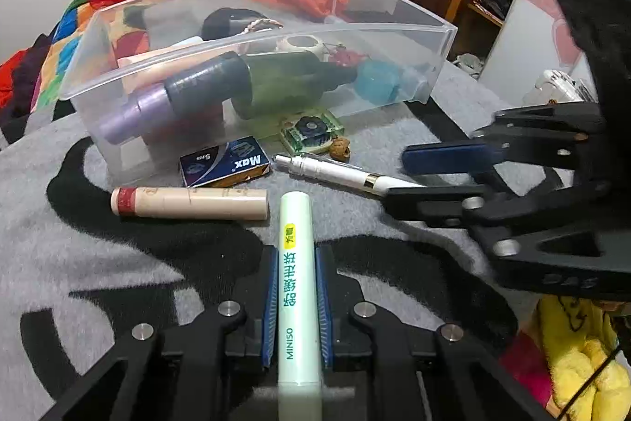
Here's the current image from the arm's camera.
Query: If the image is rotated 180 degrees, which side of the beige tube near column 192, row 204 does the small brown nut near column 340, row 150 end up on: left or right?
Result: Left
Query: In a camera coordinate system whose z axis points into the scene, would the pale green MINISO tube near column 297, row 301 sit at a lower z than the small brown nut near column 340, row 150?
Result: Yes
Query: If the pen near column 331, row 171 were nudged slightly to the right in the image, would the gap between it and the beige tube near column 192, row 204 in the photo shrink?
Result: No
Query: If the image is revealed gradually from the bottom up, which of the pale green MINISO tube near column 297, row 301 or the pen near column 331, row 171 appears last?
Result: The pen
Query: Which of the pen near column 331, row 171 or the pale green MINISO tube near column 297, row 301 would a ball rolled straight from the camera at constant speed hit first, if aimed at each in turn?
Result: The pale green MINISO tube
